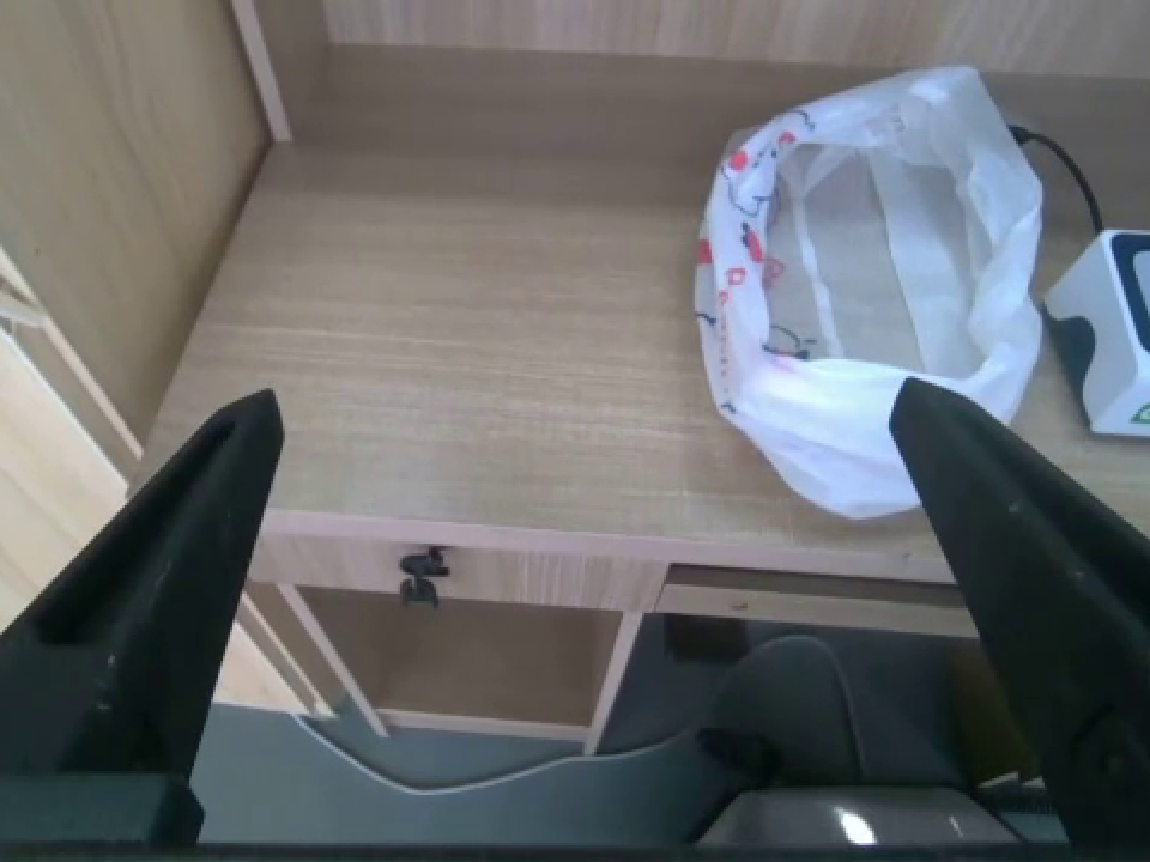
How wide is the bag at pixel 870,264 from the gripper's point of view, in inches?
=> 8.1
